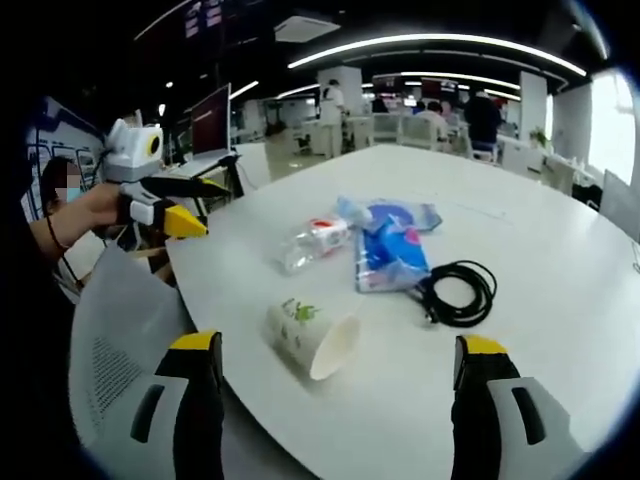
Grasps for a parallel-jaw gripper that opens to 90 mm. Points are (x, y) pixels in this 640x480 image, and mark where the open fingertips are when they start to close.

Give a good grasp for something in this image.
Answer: [[269, 351], [322, 307]]

